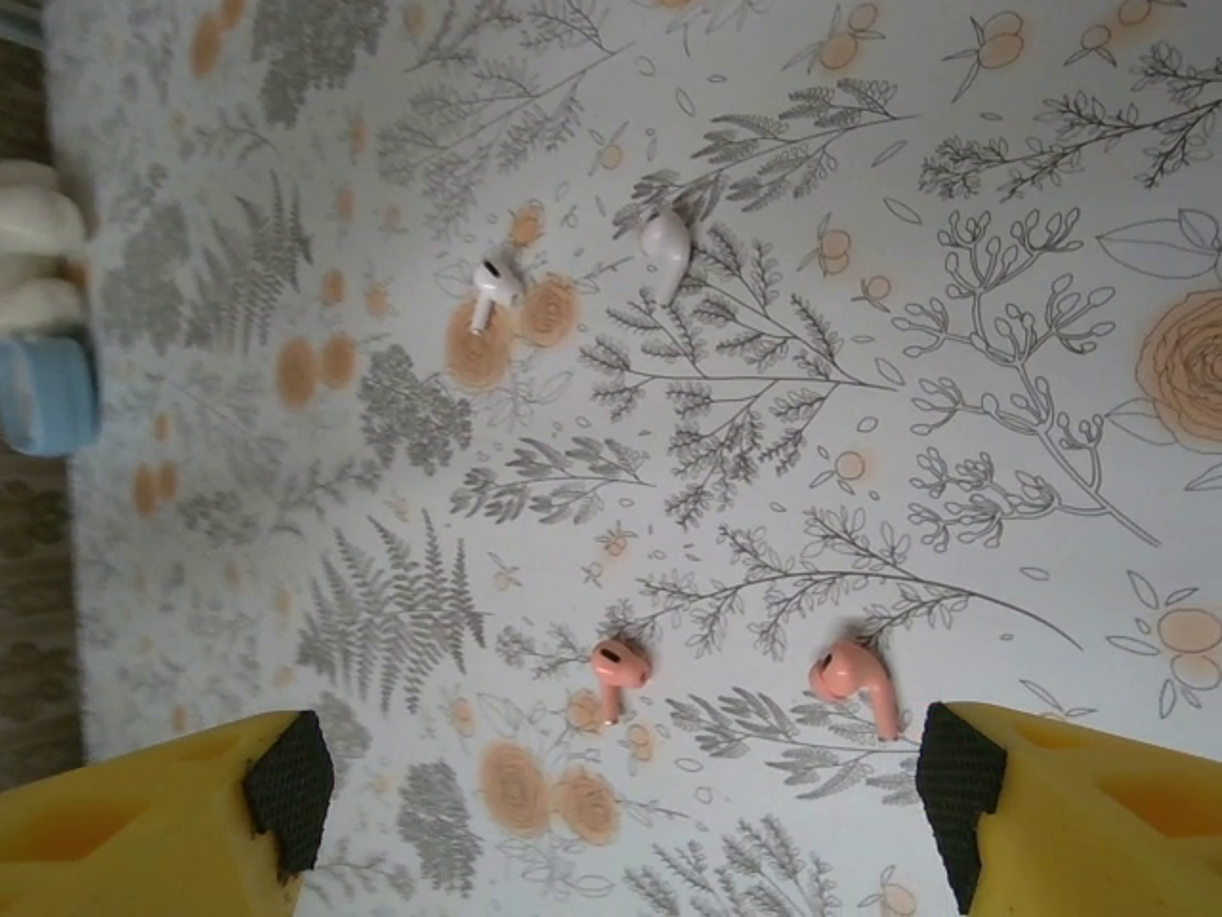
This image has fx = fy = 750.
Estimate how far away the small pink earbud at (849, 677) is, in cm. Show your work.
True size ≈ 2.6 cm
Endpoints: (822, 659), (897, 709)
Apparent size = √((897 - 822)² + (709 - 659)²) = 90 px
Depth = focal length · true size / apparent size = 750 · 2.6 / 90 = 21.7 cm
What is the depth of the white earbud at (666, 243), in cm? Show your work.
True size ≈ 2.6 cm
Endpoints: (658, 213), (678, 287)
Apparent size = √((678 - 658)² + (287 - 213)²) = 77 px
Depth = focal length · true size / apparent size = 750 · 2.6 / 77 = 25.3 cm
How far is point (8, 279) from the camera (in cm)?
57.1
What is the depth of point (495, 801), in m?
0.33
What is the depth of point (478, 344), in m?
0.33
